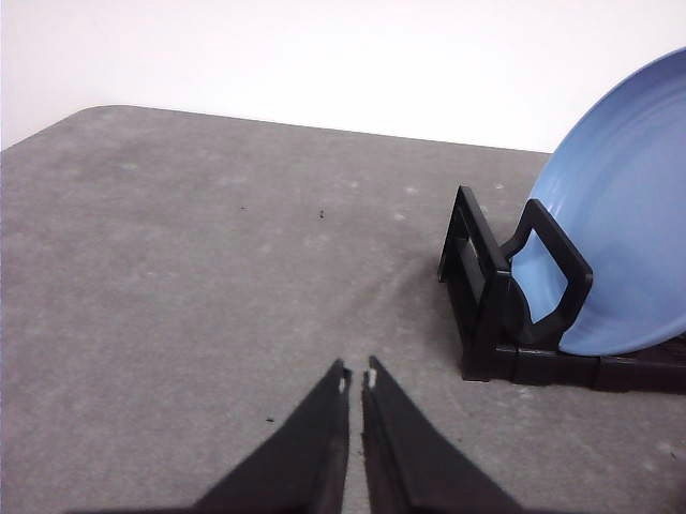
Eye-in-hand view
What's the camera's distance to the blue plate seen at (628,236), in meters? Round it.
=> 0.32 meters
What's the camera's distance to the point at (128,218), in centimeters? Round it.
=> 43 centimeters
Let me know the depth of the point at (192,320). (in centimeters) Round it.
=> 32 centimeters
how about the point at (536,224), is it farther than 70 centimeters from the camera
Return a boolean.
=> false
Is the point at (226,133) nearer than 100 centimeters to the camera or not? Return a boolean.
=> true
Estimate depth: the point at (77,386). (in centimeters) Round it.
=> 27 centimeters
